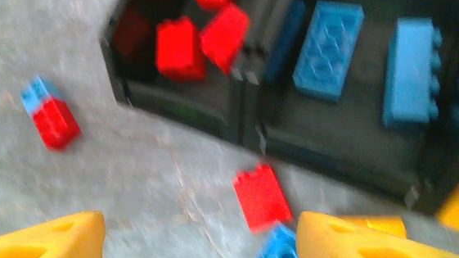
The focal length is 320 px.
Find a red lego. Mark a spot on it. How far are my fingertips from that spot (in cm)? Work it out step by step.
Where the fingertips would meet: pixel (201, 227), depth ≈ 9.3 cm
Red lego: pixel (265, 207), depth ≈ 22.8 cm
Ahead = object depth - fingertip depth = 22.8 - 9.3 = 13.5 cm
Right of the fingertips ≈ 4.6 cm
Down from the fingertips ≈ 3.7 cm
Total distance = sqrt(ahead^2 + right^2 + down^2) = sqrt(13.5^2 + 4.6^2 + 3.7^2) = 14.7 cm
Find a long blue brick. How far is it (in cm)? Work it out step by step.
Pixel: (323, 64)
Edges: (305, 41), (352, 55)
Size in the image = sqrt((352 - 305)^2 + (55 - 41)^2) = 49 px
Real size ≈ 3.3 cm
Depth = focal length * real size / size in the image = 320 * 3.3 / 49 = 21.6 cm
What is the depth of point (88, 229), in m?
0.081
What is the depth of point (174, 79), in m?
0.294
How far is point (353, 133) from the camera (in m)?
0.230
